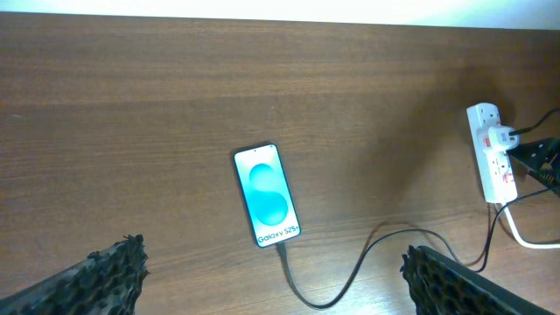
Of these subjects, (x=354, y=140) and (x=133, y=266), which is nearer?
(x=133, y=266)

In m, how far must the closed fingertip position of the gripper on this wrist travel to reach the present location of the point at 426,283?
0.047

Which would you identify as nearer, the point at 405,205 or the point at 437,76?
the point at 405,205

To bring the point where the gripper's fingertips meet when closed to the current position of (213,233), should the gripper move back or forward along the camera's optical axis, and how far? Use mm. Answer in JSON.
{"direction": "forward", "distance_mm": 349}

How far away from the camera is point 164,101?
1.515 ft

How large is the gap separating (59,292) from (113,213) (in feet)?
1.304

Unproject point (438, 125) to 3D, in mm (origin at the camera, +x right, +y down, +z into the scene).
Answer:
(333, -69, 593)

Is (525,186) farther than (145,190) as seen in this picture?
Yes

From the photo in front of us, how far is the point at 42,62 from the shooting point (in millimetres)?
426

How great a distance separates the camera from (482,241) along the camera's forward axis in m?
0.569

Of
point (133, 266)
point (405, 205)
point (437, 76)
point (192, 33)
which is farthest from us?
point (437, 76)

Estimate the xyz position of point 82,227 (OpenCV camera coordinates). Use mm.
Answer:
(-282, 99, 401)

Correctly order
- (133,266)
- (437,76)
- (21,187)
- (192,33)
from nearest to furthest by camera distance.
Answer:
(133,266) → (21,187) → (192,33) → (437,76)

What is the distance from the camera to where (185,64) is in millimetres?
481

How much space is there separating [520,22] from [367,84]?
0.463 metres

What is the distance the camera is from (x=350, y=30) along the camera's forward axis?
57.8 centimetres

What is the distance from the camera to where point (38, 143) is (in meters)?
0.406

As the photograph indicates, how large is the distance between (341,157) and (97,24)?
46.8cm

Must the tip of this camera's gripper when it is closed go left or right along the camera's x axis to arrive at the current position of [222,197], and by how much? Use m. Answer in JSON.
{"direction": "left", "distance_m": 0.092}

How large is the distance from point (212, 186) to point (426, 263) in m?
0.402

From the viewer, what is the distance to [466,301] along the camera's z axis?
0.066 meters

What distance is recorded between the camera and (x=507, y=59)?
68.0 centimetres

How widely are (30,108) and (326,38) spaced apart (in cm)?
50.8

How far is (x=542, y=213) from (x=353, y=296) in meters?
0.489

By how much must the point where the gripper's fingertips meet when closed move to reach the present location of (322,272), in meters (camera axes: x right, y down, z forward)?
(0.071, 0.158, 0.380)

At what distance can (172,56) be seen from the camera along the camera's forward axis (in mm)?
478

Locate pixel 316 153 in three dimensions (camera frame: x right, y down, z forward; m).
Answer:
(0.064, -0.008, 0.512)
